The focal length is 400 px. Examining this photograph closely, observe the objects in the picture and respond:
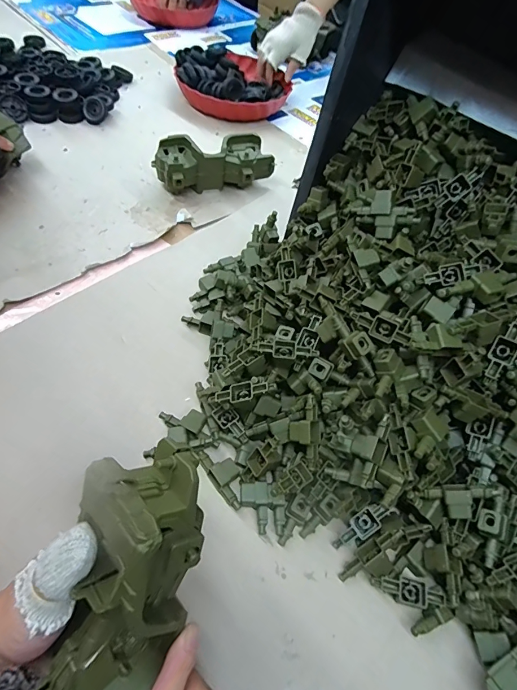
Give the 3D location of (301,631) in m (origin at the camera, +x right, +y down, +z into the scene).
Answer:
(0.036, 0.238, 0.328)

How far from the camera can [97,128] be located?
74.4 centimetres

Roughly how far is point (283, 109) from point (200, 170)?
1.239ft

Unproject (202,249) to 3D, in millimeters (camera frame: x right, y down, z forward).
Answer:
(-81, -138, 569)

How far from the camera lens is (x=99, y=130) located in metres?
0.739

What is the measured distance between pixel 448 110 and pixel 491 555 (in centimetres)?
43.5

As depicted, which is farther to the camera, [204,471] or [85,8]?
[85,8]

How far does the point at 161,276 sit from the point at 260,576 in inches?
14.61

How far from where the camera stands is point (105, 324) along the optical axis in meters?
0.484

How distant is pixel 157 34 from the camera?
1020 millimetres

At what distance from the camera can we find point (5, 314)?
0.471 metres

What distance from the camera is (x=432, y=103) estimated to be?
1.398 ft

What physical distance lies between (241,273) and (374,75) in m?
0.263

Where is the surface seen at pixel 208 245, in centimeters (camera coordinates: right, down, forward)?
(-7.3, -14.4, 57.4)

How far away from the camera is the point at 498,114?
393 mm

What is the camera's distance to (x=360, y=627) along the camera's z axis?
1.110 feet

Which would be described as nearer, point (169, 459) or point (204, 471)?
point (169, 459)

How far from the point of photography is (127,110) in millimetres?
784

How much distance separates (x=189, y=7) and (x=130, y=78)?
16.36 inches

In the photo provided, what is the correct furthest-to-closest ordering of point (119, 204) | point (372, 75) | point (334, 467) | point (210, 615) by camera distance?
point (119, 204)
point (372, 75)
point (334, 467)
point (210, 615)

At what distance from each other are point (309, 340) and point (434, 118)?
0.918 feet

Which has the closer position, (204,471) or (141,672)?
(141,672)

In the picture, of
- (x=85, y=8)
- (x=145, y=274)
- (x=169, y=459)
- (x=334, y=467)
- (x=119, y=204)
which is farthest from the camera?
(x=85, y=8)
